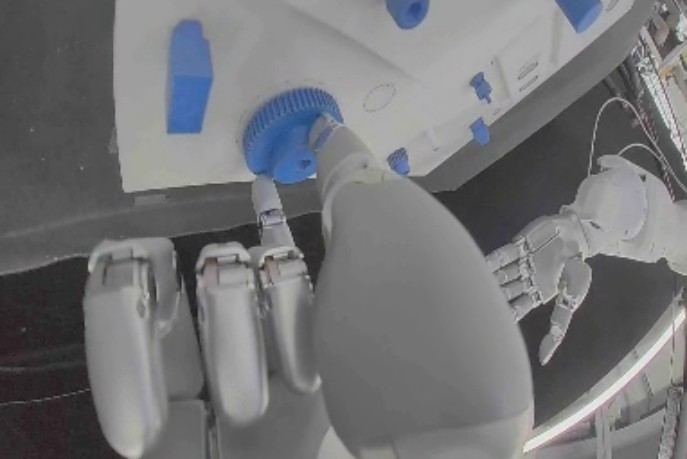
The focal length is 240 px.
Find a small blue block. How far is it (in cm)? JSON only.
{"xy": [191, 74], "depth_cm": 5.8}
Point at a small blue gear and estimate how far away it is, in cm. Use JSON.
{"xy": [277, 132], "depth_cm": 12.7}
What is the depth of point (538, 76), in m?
0.210
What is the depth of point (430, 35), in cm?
10.2
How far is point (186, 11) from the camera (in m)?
0.062
